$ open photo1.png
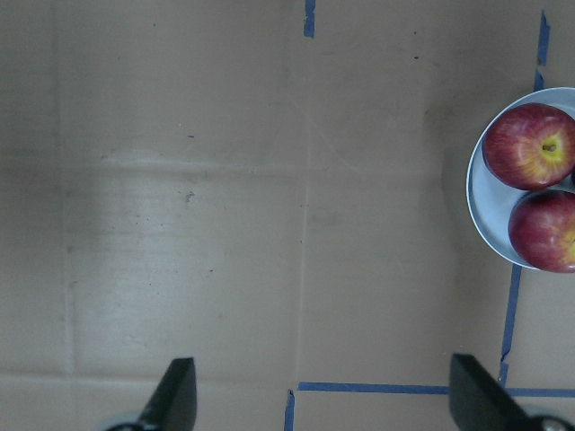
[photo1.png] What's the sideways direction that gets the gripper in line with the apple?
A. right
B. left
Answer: A
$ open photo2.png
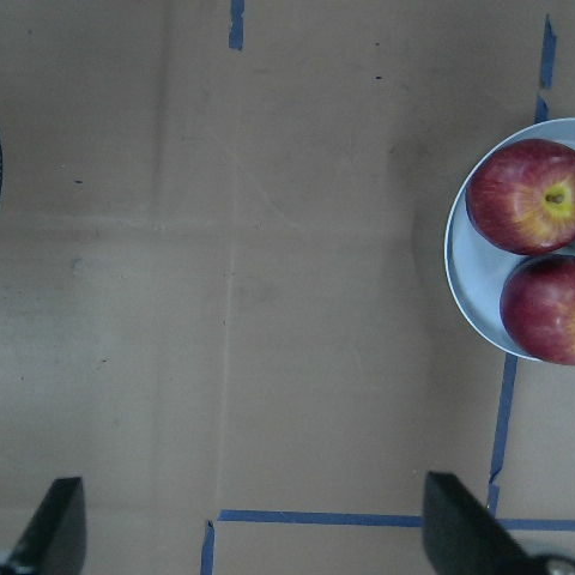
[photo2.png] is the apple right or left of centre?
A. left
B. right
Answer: B
